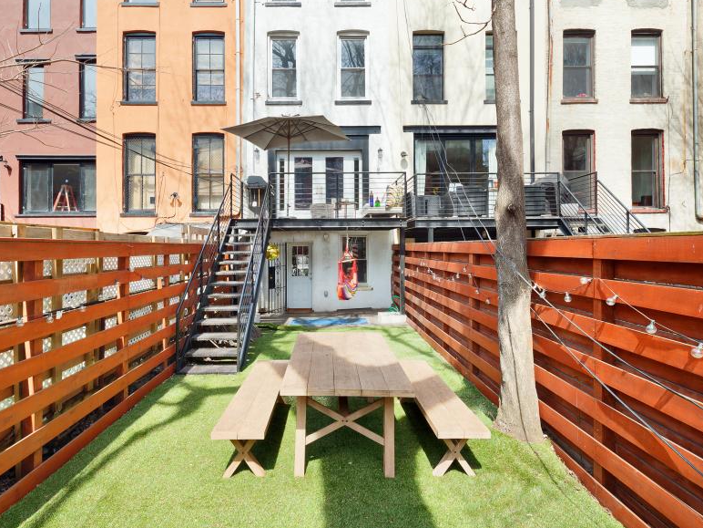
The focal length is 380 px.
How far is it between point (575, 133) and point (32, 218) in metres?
16.4

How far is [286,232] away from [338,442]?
8174mm

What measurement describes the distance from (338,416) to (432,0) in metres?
12.4

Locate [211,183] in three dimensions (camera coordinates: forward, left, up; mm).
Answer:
(11219, 4170, 2380)

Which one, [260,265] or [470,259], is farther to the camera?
[260,265]

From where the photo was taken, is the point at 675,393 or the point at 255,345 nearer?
the point at 675,393

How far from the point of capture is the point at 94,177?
11.4 m

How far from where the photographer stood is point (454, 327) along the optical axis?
5.74m

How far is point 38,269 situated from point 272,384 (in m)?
2.23

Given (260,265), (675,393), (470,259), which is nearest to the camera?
(675,393)

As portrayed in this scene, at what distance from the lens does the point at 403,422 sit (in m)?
4.04

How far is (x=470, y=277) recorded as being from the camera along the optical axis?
5143 millimetres

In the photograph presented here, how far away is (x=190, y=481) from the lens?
9.80 feet

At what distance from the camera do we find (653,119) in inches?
452

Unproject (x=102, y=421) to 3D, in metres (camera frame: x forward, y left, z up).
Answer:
(3.71, 2.48, -1.57)

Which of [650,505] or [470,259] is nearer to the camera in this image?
[650,505]

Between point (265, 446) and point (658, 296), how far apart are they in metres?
3.22

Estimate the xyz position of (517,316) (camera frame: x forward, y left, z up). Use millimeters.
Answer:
(3630, -1522, -487)

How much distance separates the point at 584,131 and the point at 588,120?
0.31 m

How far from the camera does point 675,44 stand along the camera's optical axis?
11479 millimetres

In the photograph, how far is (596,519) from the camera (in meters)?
2.61

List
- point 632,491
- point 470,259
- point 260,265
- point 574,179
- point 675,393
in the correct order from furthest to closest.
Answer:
point 574,179 > point 260,265 > point 470,259 > point 632,491 > point 675,393

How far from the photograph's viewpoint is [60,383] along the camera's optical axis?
312 centimetres
